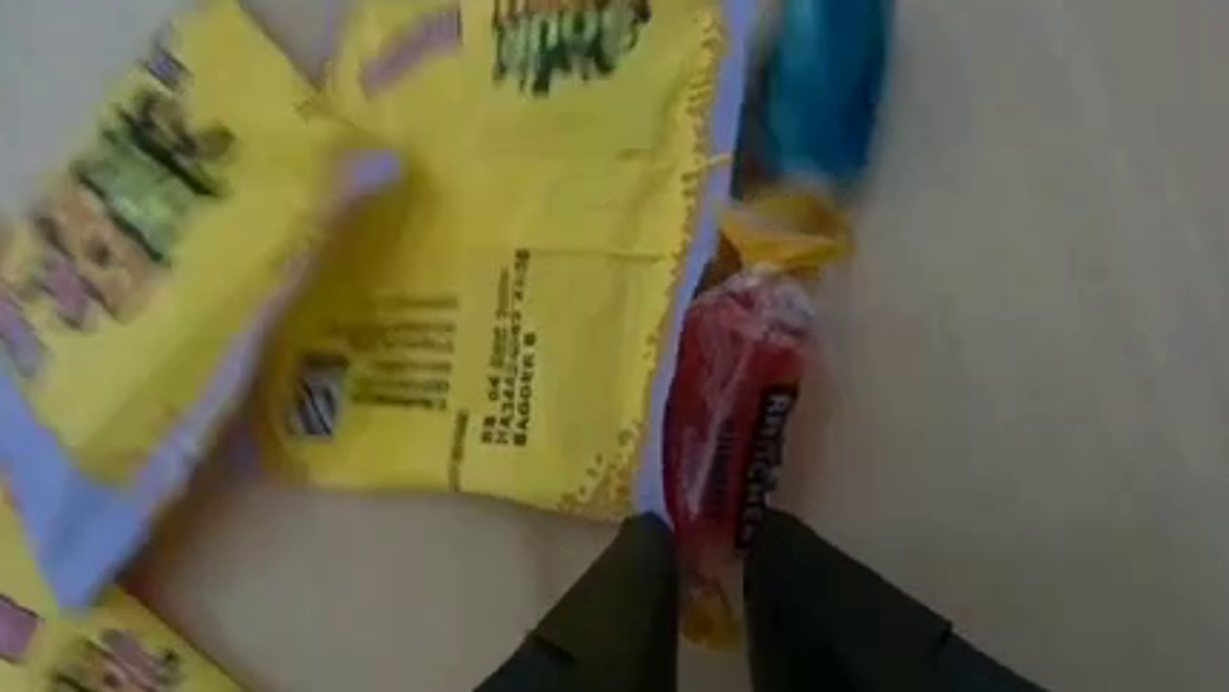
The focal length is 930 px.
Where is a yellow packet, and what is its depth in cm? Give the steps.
Position in the image: (132, 284)
Opposite edges: (10, 466), (295, 73)
Size in the image = √((295 - 10)² + (466 - 73)²) = 485 px
Real size ≈ 7.4 cm
Depth = focal length · real size / size in the image = 930 · 7.4 / 485 = 14.2 cm
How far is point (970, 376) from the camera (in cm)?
11.1
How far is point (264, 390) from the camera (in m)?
0.135
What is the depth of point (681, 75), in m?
0.112
